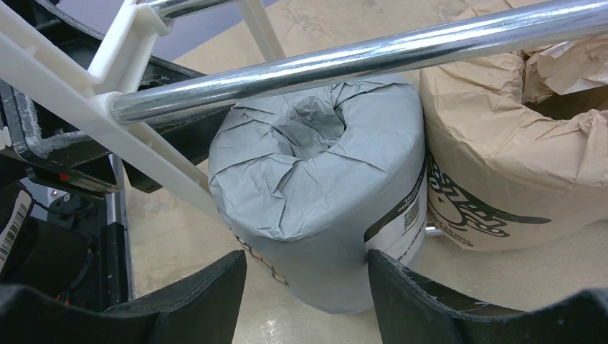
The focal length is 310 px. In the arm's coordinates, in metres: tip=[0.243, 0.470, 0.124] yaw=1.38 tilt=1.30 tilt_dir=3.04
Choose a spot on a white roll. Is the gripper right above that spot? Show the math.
White roll: pixel (317, 175)
Spot straight below the gripper: (304, 252)
Error right in the image ≈ 0.016 m
Error up in the image ≈ 0.017 m
Image right, in the arm's axes = (cos(yaw), sin(yaw)) = (cos(1.38), sin(1.38)) = (0.190, 0.982)
Image up, in the arm's axes = (-sin(yaw), cos(yaw)) = (-0.982, 0.190)
Move = error right * image right + error up * image up = 0.016 * (0.190, 0.982) + 0.017 * (-0.982, 0.190) = (-0.014, 0.019) m
Target = tip + move = (0.243, 0.470) + (-0.014, 0.019) = (0.229, 0.489) m
Length of the move = sqrt((-0.014)^2 + 0.019^2) = 0.024 m
Lined up (within 0.02 m)? 0.024 >= 0.02, so no
